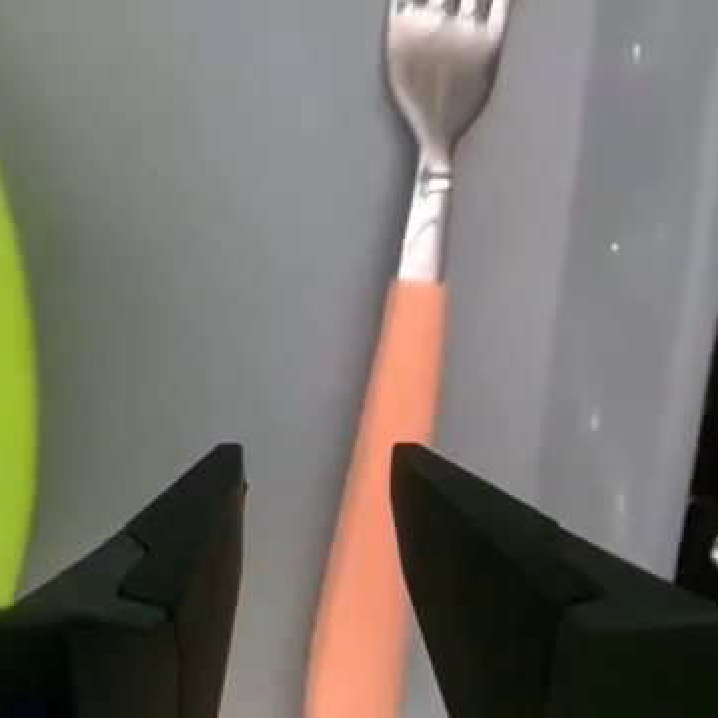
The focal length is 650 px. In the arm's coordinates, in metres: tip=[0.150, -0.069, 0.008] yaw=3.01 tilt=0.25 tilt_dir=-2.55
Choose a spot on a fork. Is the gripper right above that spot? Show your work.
Fork: pixel (443, 38)
Where the gripper would land: (301, 430)
Offset right in the image: about 0.027 m
Offset up in the image: about 0.074 m
Image right, in the arm's axes = (cos(yaw), sin(yaw)) = (cos(3.01), sin(3.01)) = (-0.991, 0.131)
Image up, in the arm's axes = (-sin(yaw), cos(yaw)) = (-0.131, -0.991)
Move = offset right * image right + offset up * image up = 0.027 * (-0.991, 0.131) + 0.074 * (-0.131, -0.991) = (-0.036, -0.070) m
Target = tip + move = (0.150, -0.069) + (-0.036, -0.070) = (0.114, -0.139) m
Length of the move = sqrt((-0.036)^2 + (-0.070)^2) = 0.079 m
Lined up (within 0.02 m)? 0.079 >= 0.02, so no
